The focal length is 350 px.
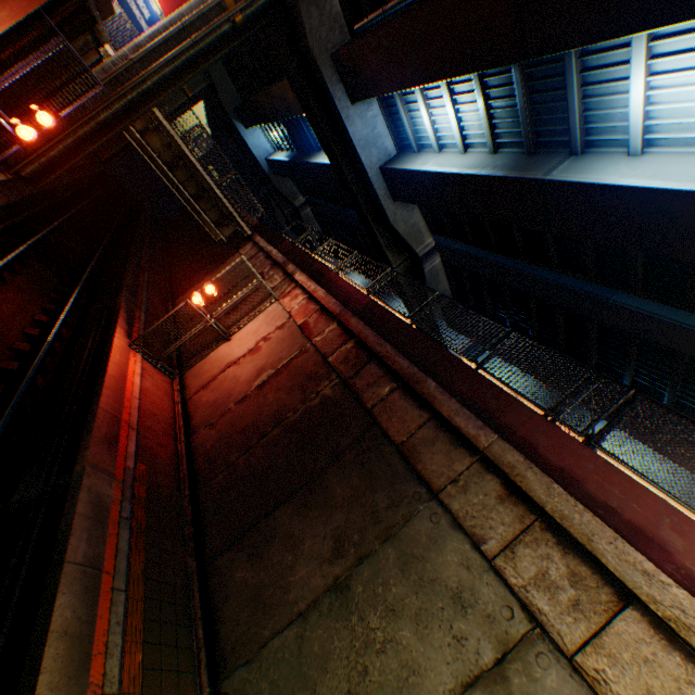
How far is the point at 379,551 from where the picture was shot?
574 centimetres

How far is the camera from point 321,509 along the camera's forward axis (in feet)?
22.1

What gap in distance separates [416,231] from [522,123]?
34.4ft

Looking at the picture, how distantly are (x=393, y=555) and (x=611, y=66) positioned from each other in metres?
12.8

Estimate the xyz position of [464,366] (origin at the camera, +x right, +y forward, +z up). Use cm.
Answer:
(253, 752, -41)

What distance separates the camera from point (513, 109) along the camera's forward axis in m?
12.1

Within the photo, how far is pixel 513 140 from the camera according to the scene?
42.6 feet

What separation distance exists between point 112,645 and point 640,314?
19.6 meters

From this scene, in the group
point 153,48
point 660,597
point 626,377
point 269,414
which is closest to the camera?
point 660,597

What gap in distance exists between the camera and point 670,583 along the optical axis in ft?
12.6

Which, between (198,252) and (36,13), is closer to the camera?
(36,13)

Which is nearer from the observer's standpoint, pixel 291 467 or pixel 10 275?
pixel 291 467

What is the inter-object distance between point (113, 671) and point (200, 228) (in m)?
30.3

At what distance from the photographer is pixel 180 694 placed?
5.23 metres

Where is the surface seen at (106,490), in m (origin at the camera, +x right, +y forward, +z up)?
(-4.66, 6.73, -2.77)

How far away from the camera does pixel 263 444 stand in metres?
8.69

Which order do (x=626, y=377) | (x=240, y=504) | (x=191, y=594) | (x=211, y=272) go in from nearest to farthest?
(x=191, y=594)
(x=240, y=504)
(x=626, y=377)
(x=211, y=272)

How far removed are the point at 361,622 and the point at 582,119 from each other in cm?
1411

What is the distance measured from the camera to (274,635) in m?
5.68

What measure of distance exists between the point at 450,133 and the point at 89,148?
15.7 m

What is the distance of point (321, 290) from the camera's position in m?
12.0

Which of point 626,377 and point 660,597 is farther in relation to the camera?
point 626,377

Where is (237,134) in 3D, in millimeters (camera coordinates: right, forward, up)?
(-12321, 38844, 23852)
